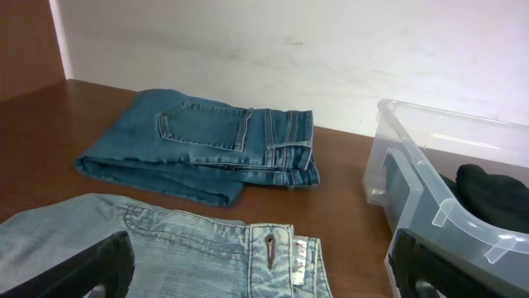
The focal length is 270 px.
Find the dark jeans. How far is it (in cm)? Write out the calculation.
Position in the image: (198, 149)
Edge pixels: (103, 133), (315, 166)
Apparent size = √((315 - 103)² + (166 - 133)²) = 215 px
True size ≈ 30.9 cm
Depth = focal length × true size / apparent size = 270 × 30.9 / 215 = 38.8 cm
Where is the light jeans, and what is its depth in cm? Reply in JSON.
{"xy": [190, 247], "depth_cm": 25.1}
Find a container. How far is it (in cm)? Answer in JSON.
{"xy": [413, 185], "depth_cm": 26.1}
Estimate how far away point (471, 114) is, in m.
0.56
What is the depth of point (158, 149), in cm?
37.7
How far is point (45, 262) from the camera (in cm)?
22.9
